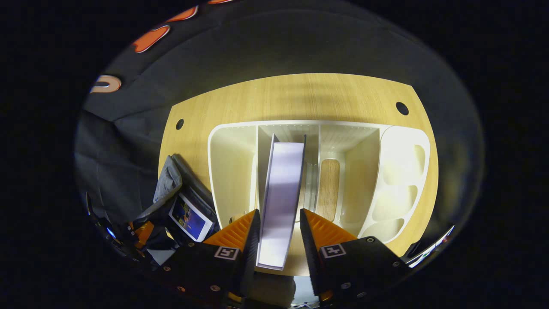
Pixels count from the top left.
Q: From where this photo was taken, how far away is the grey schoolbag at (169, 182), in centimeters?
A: 37.0
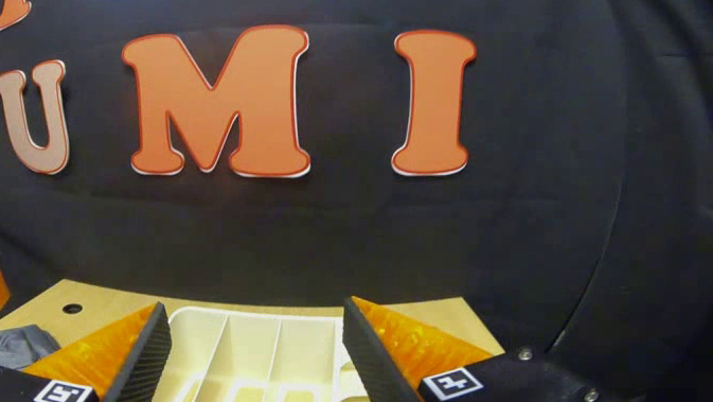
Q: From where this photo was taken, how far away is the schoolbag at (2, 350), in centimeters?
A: 29.2
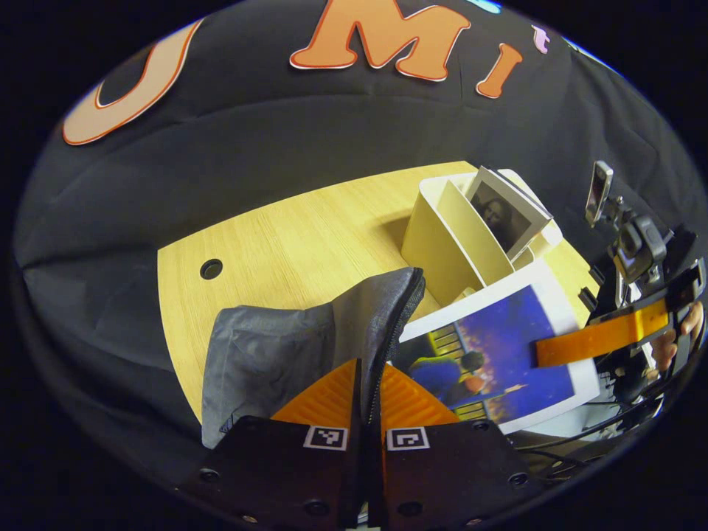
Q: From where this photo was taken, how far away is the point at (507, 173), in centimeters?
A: 45.9
